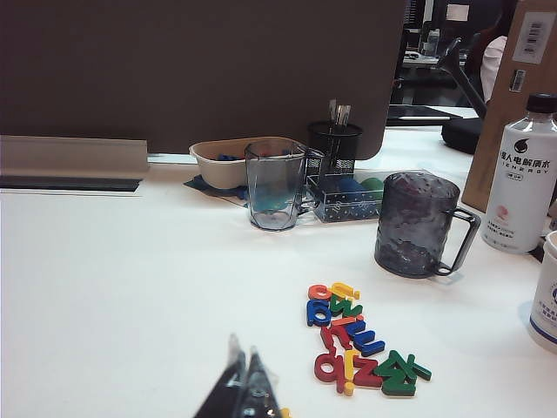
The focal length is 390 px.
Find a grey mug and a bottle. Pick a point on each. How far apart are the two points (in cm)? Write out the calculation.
Grey mug: at (418, 225), depth ~ 41.9 cm
Bottle: at (520, 178), depth ~ 46.3 cm
Difference across the image ~ 14.4 cm
Depth difference = 46.3 - 41.9 = 4.4 cm
Total distance = sqrt(difference across the image**2 + depth difference**2) = sqrt(14.4**2 + 4.4**2) = 15.1 cm
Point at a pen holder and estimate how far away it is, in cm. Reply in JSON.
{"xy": [336, 148], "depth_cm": 64.0}
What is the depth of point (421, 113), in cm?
118.6
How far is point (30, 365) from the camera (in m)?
0.302
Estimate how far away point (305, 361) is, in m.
0.323
